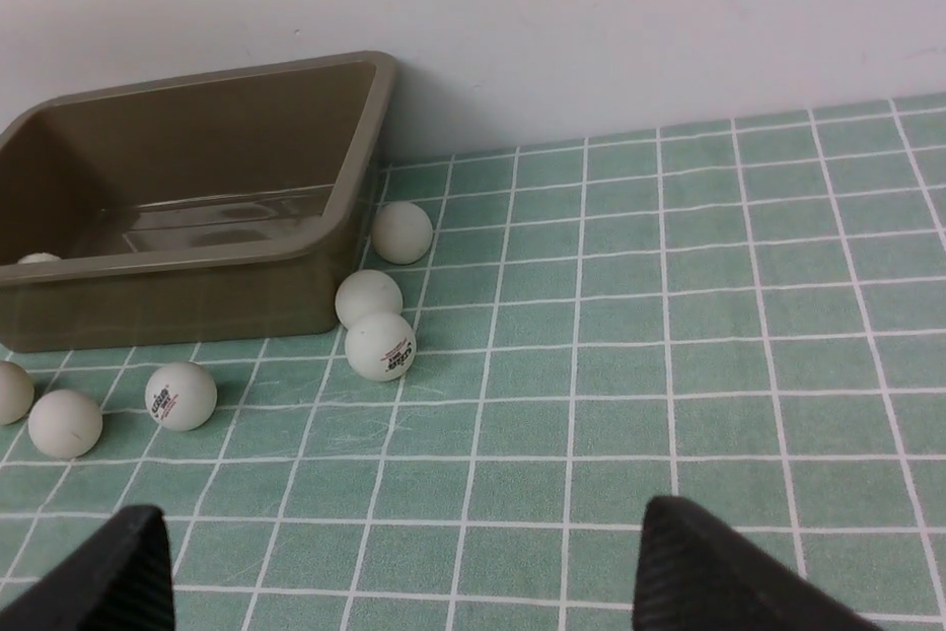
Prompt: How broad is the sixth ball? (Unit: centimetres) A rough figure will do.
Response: 4cm.

